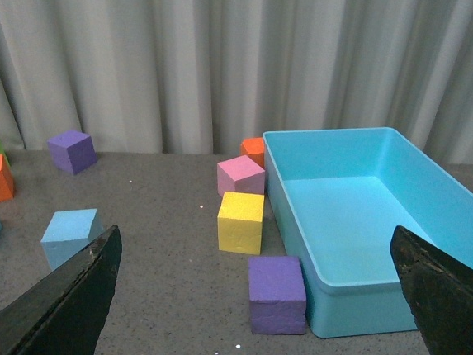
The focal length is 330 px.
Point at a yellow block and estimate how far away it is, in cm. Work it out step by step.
Location: (241, 208)
Edges: (237, 252), (242, 193)
Apparent size = √((242 − 237)² + (252 − 193)²) = 59 px
True size ≈ 8.3 cm
Distance = focal length × true size ÷ apparent size = 330 × 8.3 ÷ 59 = 46.4 cm
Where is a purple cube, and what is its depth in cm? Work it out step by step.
Location: (277, 296)
Edges: (276, 257), (278, 334)
Apparent size = √((278 − 276)² + (334 − 257)²) = 77 px
True size ≈ 8.0 cm
Distance = focal length × true size ÷ apparent size = 330 × 8.0 ÷ 77 = 34.3 cm
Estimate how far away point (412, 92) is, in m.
0.663
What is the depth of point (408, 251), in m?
0.091
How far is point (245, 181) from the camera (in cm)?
52.2
